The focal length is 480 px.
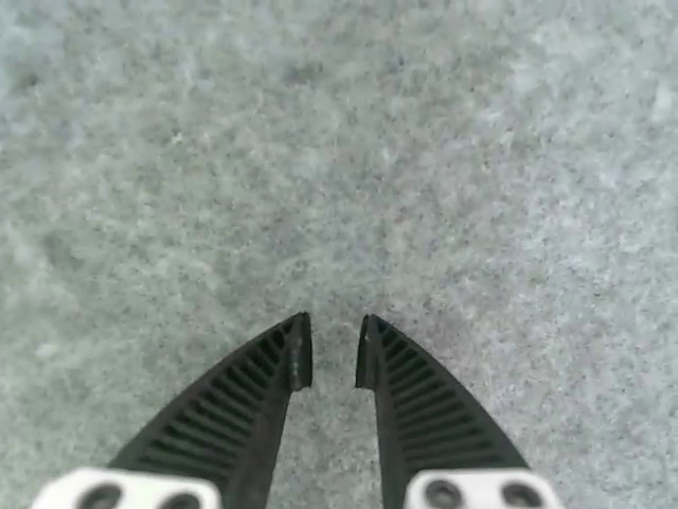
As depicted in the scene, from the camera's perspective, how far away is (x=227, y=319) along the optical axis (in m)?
0.126

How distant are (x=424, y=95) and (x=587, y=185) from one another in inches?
2.06

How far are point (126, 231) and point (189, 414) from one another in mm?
53

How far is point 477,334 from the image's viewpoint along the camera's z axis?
134mm

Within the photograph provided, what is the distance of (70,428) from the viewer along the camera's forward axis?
0.122m

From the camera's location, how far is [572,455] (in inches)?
5.47

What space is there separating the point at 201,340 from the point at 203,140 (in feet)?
0.169

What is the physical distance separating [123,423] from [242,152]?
0.076 metres

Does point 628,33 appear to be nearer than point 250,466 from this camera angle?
No

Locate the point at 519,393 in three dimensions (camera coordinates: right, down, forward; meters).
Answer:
(0.052, 0.041, 0.136)

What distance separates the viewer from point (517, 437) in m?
0.137

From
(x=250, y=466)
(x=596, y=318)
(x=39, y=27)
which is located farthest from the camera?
(x=596, y=318)

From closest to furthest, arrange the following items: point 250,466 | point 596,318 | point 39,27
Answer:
1. point 250,466
2. point 39,27
3. point 596,318

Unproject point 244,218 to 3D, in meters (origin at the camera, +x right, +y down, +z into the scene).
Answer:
(-0.023, -0.008, 0.125)

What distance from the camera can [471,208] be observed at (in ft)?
0.432

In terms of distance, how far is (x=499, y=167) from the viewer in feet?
0.432

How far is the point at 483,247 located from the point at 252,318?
6.6cm

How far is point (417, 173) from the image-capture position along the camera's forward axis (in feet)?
0.425

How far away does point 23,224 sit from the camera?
0.387ft

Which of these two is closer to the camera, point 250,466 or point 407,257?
point 250,466

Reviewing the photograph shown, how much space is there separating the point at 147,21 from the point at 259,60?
0.028m

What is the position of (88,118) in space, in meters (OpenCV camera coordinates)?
(-0.060, -0.032, 0.118)
